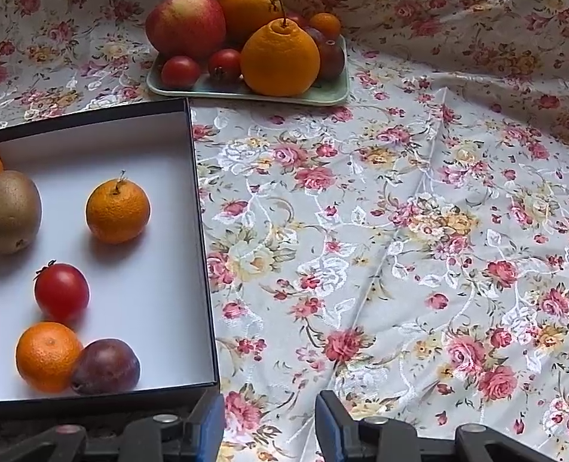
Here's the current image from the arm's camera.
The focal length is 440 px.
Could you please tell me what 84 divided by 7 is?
12
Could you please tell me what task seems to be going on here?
Sorting or moving produce between containers
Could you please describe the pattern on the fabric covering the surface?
It has a floral pattern of pink, red and yellowish flowers with leaves on a pale background.
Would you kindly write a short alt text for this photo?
A gripper's view of assorted fruit in a dark-edged box and on a pale green tray.
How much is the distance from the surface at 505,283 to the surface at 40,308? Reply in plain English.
It's about 31.2 centimetres.
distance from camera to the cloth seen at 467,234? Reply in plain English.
31.6 centimetres or so.
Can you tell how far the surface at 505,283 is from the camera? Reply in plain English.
The camera is 29.4 centimetres from the surface at 505,283.
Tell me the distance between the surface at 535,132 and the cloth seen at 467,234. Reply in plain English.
Around 19.8 centimetres, point to point.
